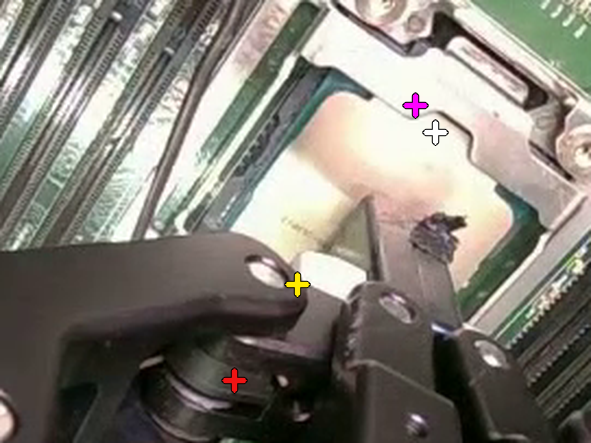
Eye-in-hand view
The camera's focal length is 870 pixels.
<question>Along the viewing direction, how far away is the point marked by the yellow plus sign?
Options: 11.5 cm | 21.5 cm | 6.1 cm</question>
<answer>11.5 cm</answer>
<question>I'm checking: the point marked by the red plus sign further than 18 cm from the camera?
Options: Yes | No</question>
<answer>No</answer>
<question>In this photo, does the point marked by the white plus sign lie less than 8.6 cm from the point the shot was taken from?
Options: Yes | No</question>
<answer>No</answer>
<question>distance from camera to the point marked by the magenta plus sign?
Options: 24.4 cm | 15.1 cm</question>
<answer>15.1 cm</answer>
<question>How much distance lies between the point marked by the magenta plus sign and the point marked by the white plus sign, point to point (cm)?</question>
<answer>0.6 cm.</answer>
